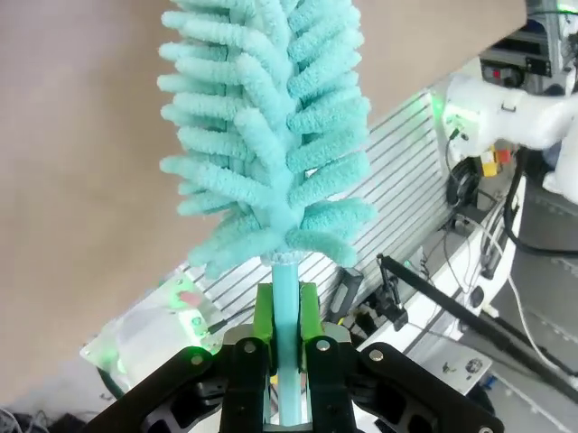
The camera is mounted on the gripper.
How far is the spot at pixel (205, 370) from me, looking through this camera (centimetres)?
8.9cm or so.
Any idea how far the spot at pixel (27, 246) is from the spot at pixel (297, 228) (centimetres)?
Just about 27.3cm.
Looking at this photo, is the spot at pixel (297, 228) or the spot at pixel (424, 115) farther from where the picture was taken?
The spot at pixel (424, 115) is deeper.
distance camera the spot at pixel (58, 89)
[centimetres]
Around 19.2cm.
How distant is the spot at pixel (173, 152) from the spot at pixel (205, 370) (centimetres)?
The distance is about 23.2cm.
